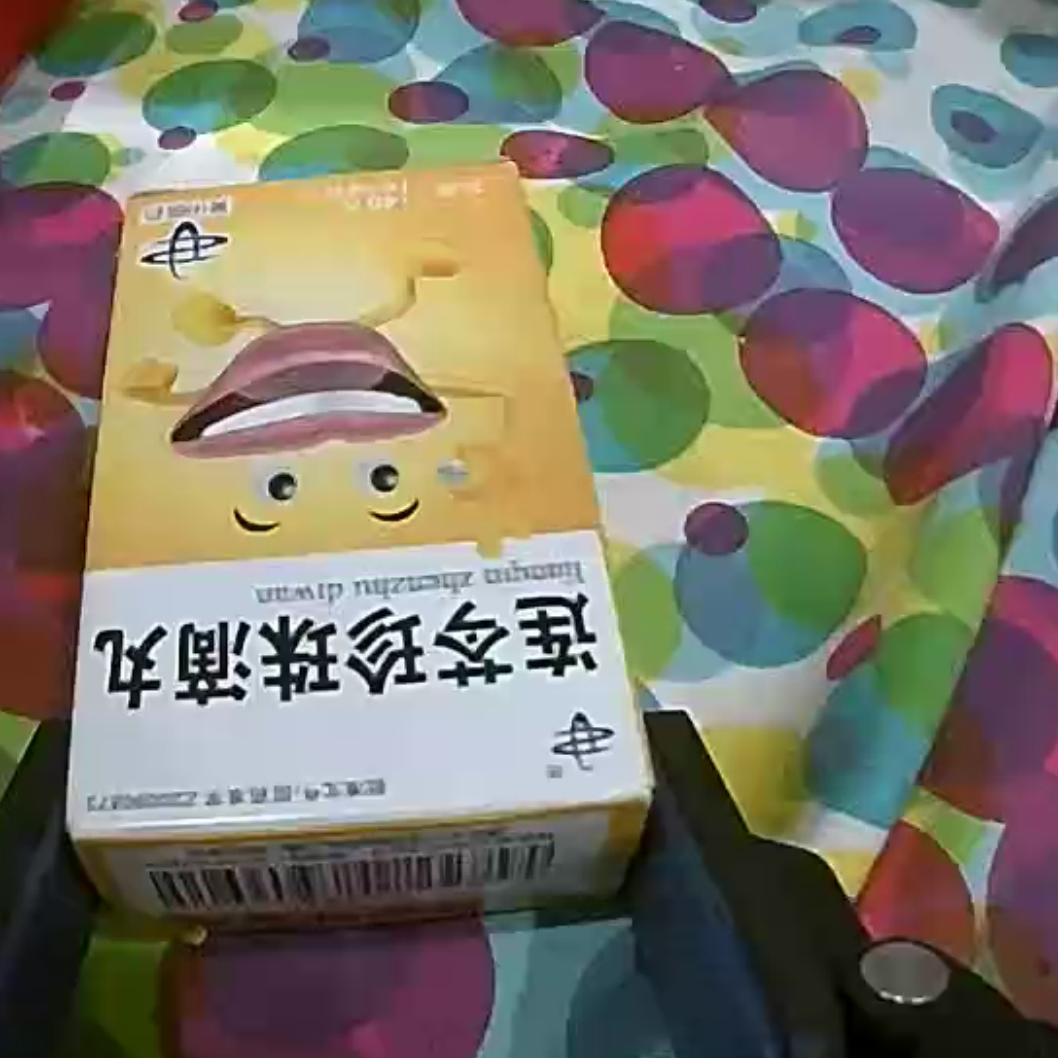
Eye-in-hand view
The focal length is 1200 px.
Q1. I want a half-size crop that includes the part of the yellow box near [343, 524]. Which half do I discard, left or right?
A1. right

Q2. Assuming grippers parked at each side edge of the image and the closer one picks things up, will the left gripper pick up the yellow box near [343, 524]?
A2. yes

